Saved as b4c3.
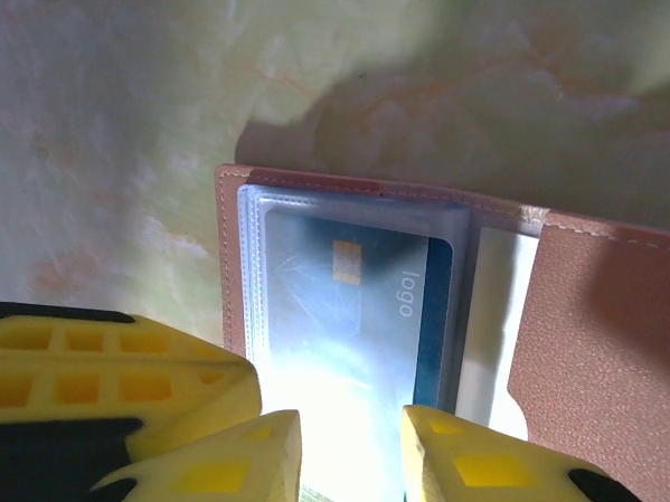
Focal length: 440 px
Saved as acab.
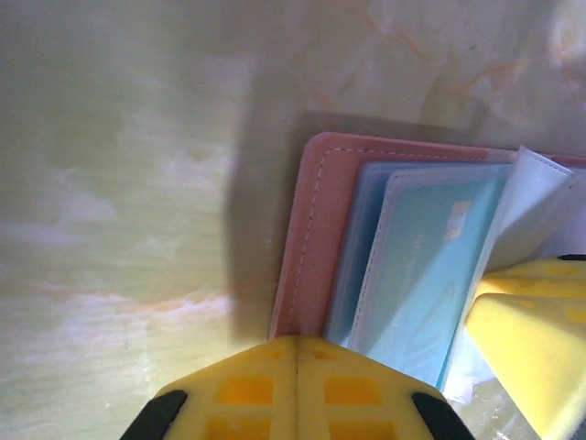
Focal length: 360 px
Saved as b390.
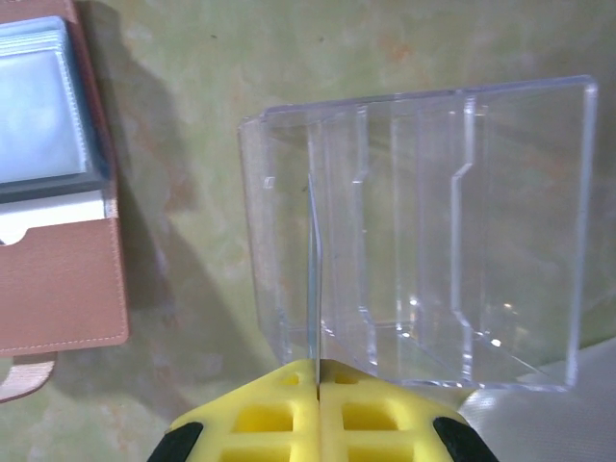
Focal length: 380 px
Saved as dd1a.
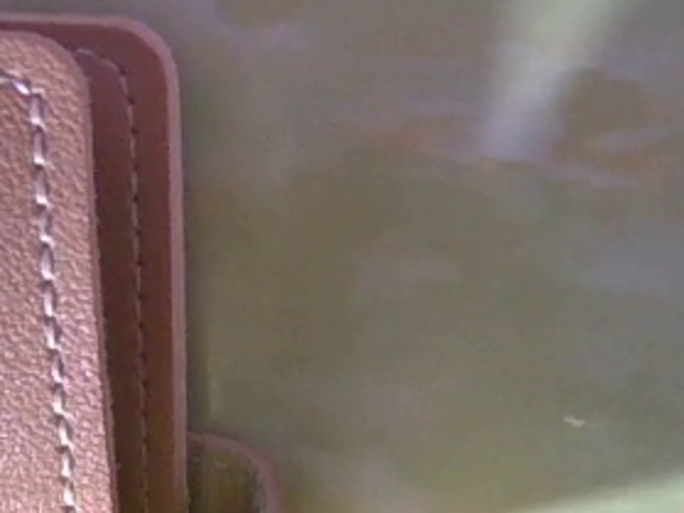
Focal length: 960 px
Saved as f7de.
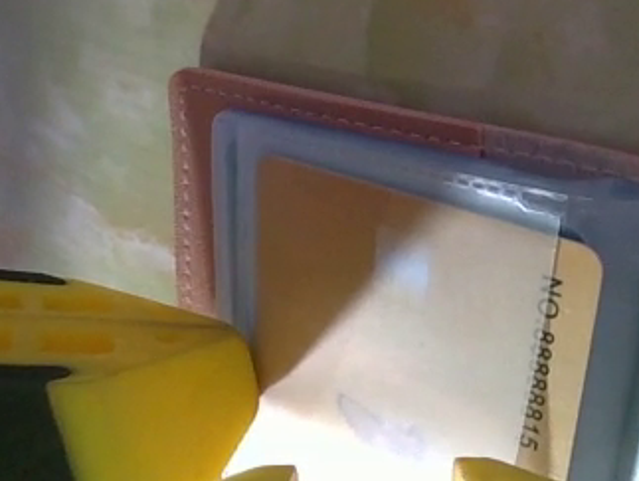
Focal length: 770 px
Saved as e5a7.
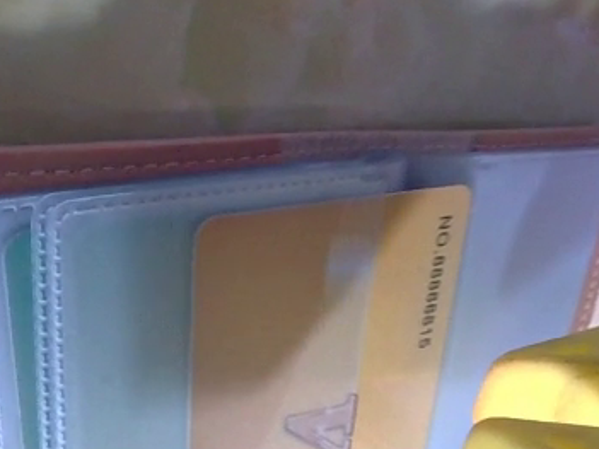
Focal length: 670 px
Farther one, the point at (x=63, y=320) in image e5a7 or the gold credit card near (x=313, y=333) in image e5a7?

My answer is the gold credit card near (x=313, y=333) in image e5a7.

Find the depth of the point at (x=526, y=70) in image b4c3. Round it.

0.09 m from the camera.

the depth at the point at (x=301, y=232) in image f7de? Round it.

The point at (x=301, y=232) in image f7de sits about 0.12 m away.

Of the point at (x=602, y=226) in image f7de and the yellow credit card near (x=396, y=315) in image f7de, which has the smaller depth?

The point at (x=602, y=226) in image f7de, it seems.

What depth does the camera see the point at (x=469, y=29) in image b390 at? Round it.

Roughly 0.16 m.

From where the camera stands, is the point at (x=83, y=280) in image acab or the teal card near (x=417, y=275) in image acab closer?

That's the point at (x=83, y=280) in image acab.

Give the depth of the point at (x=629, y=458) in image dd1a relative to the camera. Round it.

Looks like 0.09 m.

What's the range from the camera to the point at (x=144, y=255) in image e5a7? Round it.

Estimated at 0.09 m.

